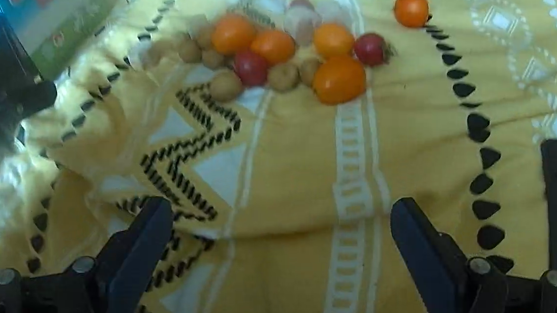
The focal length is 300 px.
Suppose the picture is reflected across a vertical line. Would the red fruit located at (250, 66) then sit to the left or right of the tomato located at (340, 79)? right
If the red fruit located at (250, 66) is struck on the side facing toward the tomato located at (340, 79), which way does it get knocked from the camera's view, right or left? left
